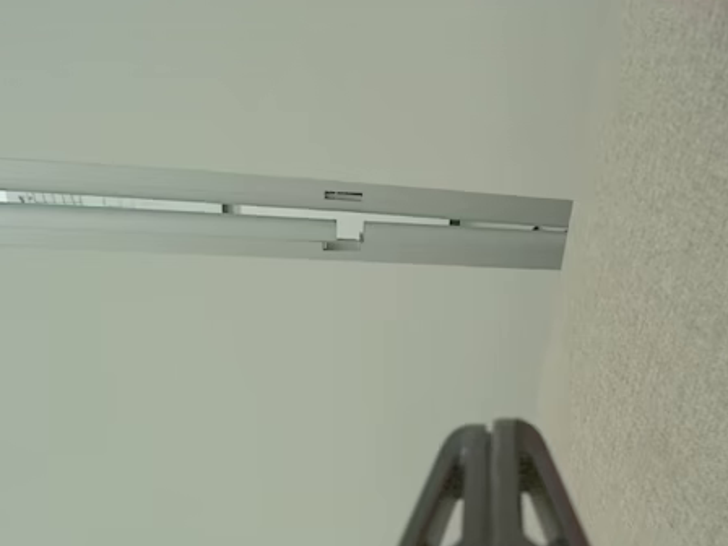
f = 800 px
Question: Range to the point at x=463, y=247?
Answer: 0.789 metres

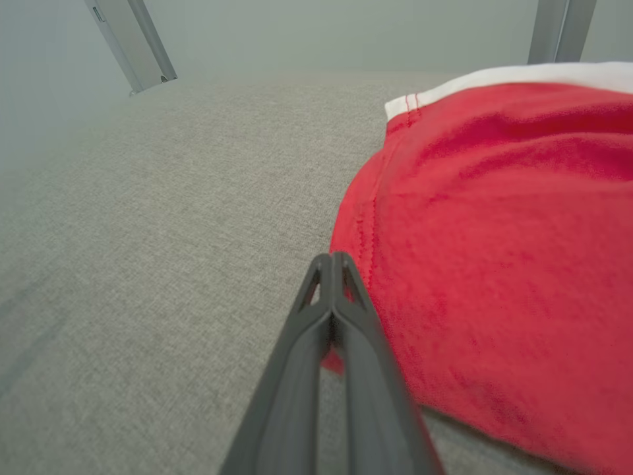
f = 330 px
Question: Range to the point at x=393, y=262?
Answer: 0.098 metres

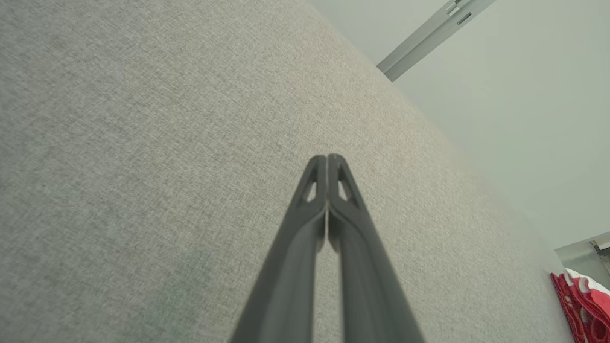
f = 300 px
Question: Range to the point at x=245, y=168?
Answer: 0.184 metres

